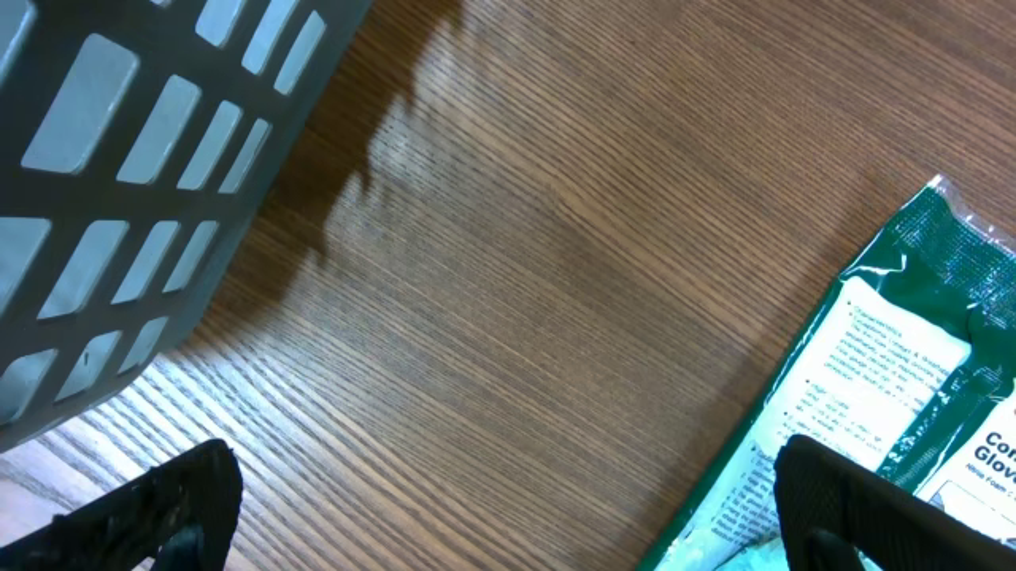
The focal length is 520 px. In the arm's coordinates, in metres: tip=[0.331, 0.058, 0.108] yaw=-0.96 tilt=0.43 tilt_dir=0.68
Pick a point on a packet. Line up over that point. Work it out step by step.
Packet: pixel (891, 386)
Going straight down, the gripper lands at: (517, 360)
Offset right in the image ≈ 0.143 m
Offset up in the image ≈ -0.006 m
Image right, in the arm's axes = (cos(yaw), sin(yaw)) = (cos(-0.96), sin(-0.96)) = (0.574, -0.819)
Image up, in the arm's axes = (-sin(yaw), cos(yaw)) = (0.819, 0.574)
Move = offset right · image right + offset up · image up = 0.143 · (0.574, -0.819) + (-0.006) · (0.819, 0.574) = (0.077, -0.121) m
New position = tip + move = (0.331, 0.058) + (0.077, -0.121) = (0.408, -0.063) m
Length of the move = √(0.077² + (-0.121)²) = 0.143 m
Lined up to begin with (within 0.02 m)? 0.143 ≥ 0.02, so no
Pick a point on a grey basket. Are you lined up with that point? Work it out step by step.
Grey basket: pixel (161, 89)
Going straight down, the gripper lands at: (517, 360)
Offset right in the image ≈ -0.086 m
Offset up in the image ≈ 0.080 m
Image right, in the arm's axes = (cos(yaw), sin(yaw)) = (cos(-0.96), sin(-0.96)) = (0.574, -0.819)
Image up, in the arm's axes = (-sin(yaw), cos(yaw)) = (0.819, 0.574)
Move = offset right · image right + offset up · image up = -0.086 · (0.574, -0.819) + 0.080 · (0.819, 0.574) = (0.016, 0.116) m
New position = tip + move = (0.331, 0.058) + (0.016, 0.116) = (0.347, 0.174) m
Length of the move = √(0.016² + 0.116²) = 0.117 m
Lined up (within 0.02 m)? 0.117 ≥ 0.02, so no
